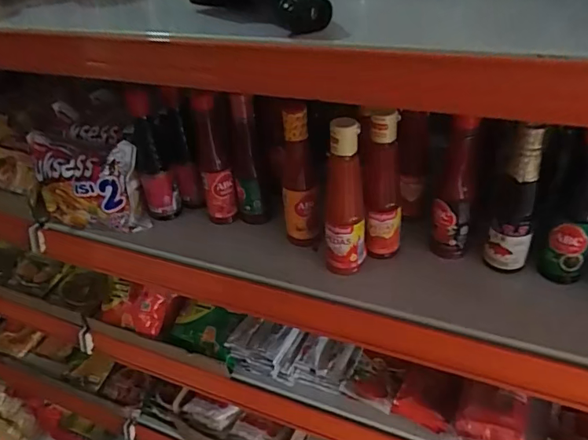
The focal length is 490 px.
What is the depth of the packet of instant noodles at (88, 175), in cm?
61.0
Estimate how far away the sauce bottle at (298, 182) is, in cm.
52.3
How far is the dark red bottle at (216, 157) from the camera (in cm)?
57.1
